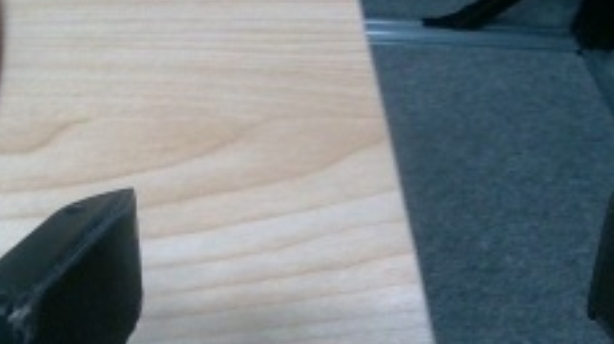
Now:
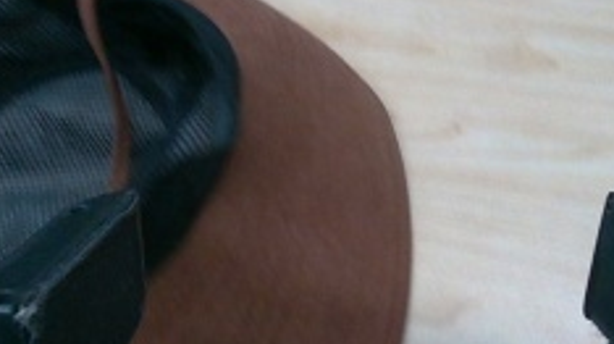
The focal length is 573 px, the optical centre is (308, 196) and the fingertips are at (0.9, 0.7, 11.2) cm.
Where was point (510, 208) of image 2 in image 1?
[140, 23]
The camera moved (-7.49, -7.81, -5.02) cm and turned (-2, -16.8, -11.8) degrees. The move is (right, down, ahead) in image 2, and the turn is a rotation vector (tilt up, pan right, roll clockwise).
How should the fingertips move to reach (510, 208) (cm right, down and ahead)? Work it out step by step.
Match in image 1: (140, 23)
Lens distortion: small
Corrected for the turn = (140, 23) rotated by (2, 16.8, 11.8) degrees = (350, -6)
Shift in y = -6 - 208 = -214 px
Pixels from centre = -6 - 196 = -202 px
Depth = (focal length * move down - pixels from centre * move ahead) / shift = (573 * (-7.81) - (-202) * (-5.02)) / (-214) = (-4475.13 - 1014.04) / (-214) = -5489.17 / (-214) = 25.7 cm
Right of the camera = (x - centre x) * depth / focal length = (510 - 308) * 25.7 / 573 = 9.1 cm
Down from the camera = (y - centre y) * depth / focal length = (208 - 196) * 25.7 / 573 = 0.5 cm
From the fingertips = (right, down, depth) - fingertips = (9.1, 0.5, 25.7) - (0.9, 0.7, 11.2) = (8.2, -0.2, 14.5) cm
Between the fingers? no
